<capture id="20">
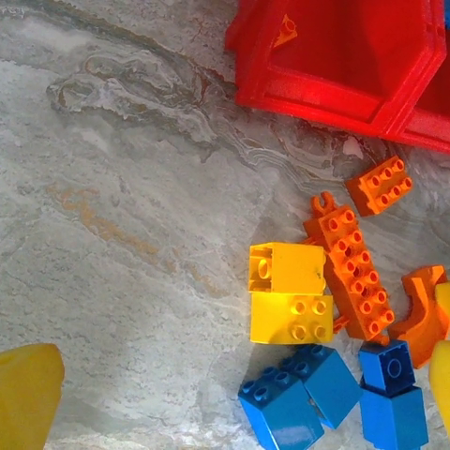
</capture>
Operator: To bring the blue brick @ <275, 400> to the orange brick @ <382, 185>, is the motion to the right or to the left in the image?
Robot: right
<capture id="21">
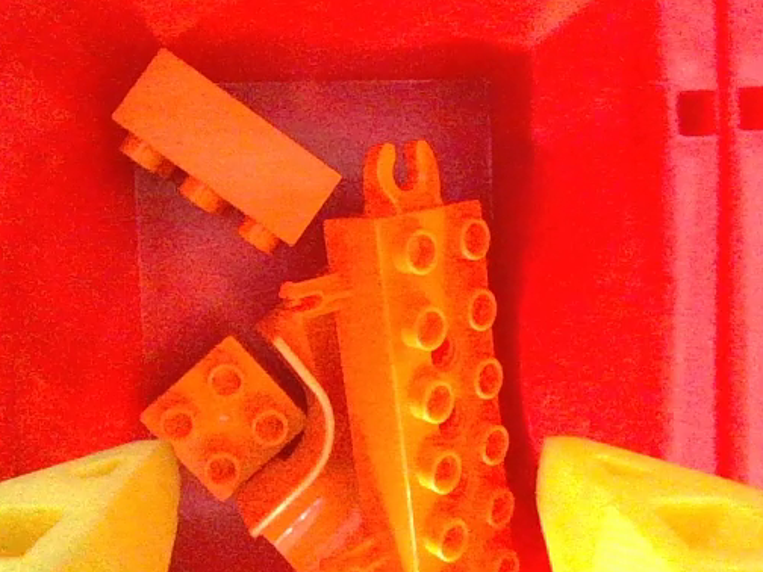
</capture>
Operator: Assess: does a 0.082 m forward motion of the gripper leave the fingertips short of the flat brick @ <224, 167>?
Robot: nope
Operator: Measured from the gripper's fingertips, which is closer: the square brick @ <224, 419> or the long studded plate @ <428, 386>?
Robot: the long studded plate
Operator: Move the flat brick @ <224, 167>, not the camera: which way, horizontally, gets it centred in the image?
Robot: right
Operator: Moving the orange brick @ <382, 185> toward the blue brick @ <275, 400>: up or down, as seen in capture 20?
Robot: down
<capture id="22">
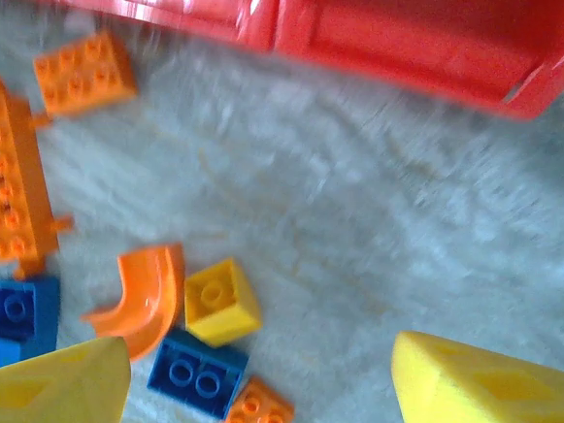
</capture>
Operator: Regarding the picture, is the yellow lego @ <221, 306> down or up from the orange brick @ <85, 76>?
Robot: down
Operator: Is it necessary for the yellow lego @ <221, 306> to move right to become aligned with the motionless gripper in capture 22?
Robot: yep
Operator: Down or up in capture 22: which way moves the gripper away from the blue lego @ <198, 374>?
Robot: up
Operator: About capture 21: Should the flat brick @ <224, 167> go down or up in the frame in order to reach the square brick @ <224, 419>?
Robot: down
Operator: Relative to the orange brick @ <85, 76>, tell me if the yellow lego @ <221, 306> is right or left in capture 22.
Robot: right
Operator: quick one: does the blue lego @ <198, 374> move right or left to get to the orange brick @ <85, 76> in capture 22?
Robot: left
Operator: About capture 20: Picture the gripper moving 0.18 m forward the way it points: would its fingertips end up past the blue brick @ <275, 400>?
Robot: yep
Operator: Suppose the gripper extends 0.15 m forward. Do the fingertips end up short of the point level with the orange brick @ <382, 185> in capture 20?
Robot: yep
